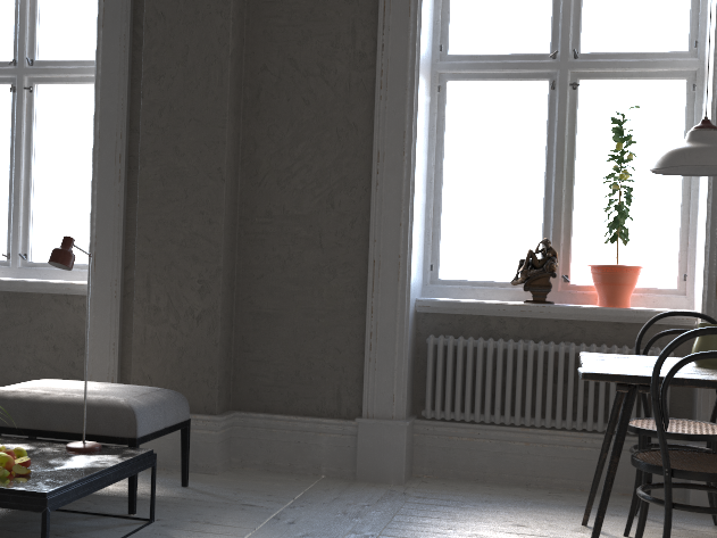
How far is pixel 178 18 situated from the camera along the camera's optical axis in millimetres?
5004

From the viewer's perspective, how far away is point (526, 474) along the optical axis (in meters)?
5.02

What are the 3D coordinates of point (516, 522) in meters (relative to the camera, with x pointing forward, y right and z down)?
(4.26, 0.67, 1.07)

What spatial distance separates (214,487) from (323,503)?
0.56 metres

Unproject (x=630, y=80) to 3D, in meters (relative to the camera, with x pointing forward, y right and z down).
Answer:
(5.12, 1.36, -0.95)

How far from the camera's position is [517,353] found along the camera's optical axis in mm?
4950

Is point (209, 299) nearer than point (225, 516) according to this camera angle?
No

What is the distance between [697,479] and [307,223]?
2.44 m

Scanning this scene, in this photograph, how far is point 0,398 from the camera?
4230 mm

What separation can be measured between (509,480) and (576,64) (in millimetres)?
2117

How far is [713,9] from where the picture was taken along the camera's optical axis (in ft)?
15.6

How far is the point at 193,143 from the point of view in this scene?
4.99 meters

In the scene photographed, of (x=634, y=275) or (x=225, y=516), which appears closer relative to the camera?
(x=225, y=516)

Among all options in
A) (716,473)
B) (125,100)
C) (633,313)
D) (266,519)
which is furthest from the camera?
(125,100)

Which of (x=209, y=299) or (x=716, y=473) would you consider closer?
(x=716, y=473)

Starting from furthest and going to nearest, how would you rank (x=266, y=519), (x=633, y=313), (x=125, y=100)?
(x=125, y=100), (x=633, y=313), (x=266, y=519)

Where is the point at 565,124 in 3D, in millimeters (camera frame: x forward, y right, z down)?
(5153, 1046, -730)

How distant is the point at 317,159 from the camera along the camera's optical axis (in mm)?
5052

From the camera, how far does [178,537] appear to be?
12.4ft

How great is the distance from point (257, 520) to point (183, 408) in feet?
2.35

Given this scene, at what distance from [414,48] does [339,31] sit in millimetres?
397

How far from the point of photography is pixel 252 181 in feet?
16.8

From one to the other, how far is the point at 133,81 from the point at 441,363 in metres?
2.17
